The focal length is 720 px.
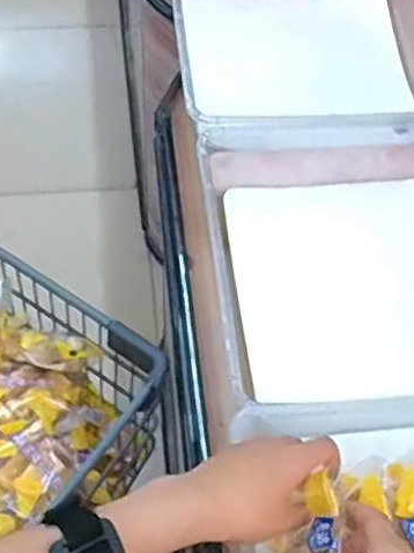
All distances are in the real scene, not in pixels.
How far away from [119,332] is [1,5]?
1.615 m

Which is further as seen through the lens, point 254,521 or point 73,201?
point 73,201

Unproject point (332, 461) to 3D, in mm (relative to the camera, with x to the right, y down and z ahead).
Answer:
(90, 132, 508)

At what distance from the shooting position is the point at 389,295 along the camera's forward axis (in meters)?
1.284

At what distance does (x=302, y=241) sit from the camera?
1.281 metres

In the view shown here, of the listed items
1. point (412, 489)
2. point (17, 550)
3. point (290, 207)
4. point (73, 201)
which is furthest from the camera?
point (73, 201)

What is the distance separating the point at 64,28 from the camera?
2.129 metres

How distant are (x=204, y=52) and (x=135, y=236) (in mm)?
861

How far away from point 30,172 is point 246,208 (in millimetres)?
924

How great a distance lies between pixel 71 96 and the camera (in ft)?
6.711

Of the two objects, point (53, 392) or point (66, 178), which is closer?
point (53, 392)

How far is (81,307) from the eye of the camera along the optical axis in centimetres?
80.6

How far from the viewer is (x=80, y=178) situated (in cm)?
197.9

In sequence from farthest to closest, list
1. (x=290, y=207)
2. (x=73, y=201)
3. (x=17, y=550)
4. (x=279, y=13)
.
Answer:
(x=73, y=201), (x=290, y=207), (x=279, y=13), (x=17, y=550)

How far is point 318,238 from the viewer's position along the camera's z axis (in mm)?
1278

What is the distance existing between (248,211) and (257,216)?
0.068 ft

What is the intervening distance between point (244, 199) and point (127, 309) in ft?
1.869

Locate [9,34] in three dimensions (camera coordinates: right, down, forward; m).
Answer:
(-0.566, -0.697, 2.095)

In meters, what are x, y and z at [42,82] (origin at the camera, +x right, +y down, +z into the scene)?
(-0.464, -0.546, 2.049)

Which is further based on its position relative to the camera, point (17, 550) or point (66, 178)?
point (66, 178)

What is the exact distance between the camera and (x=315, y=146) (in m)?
0.766

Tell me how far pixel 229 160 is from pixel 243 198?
0.505 m

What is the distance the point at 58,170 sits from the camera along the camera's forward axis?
198.5 cm
